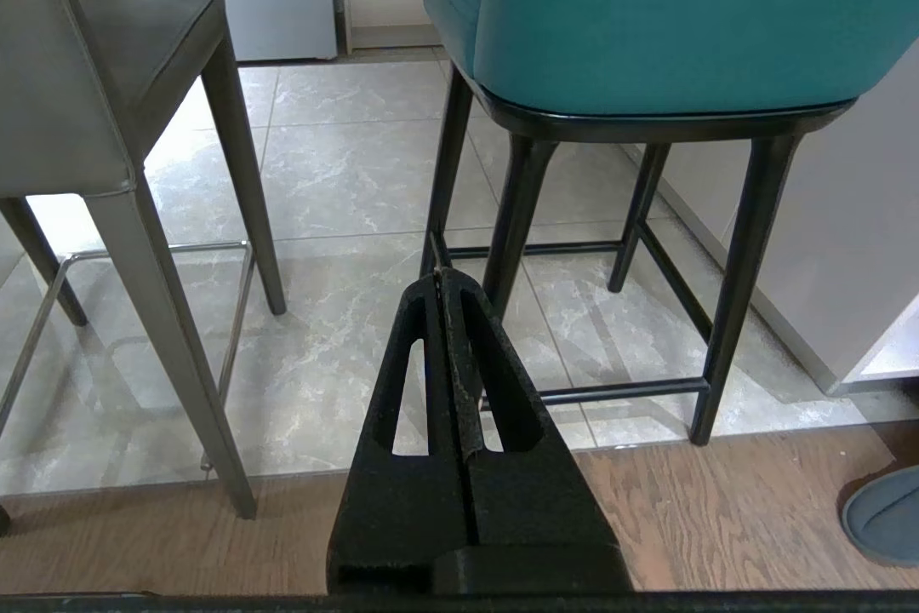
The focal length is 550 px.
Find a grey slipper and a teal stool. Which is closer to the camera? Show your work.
Grey slipper: at (895, 511), depth ≈ 73.7 cm
Teal stool: at (657, 51), depth ≈ 43.0 cm
Comparison: 43.0 < 73.7
Answer: teal stool
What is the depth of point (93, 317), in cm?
110.7
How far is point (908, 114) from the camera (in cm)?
71.2
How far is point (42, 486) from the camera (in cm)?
83.5
